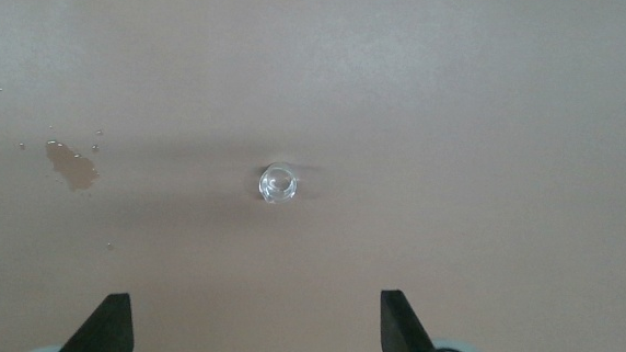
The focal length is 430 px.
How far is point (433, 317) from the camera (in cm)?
65.6
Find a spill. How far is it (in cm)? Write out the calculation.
Position in the image: (71, 166)
Opposite edges: (52, 140), (90, 186)
Apparent span = √((90 − 52)² + (186 − 140)²) = 60 px
Real span ≈ 8.9 cm
Distance from the camera = focal length × real span / apparent span = 430 × 8.9 / 60 = 63.8 cm
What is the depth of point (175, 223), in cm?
64.8
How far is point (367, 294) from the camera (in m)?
0.655
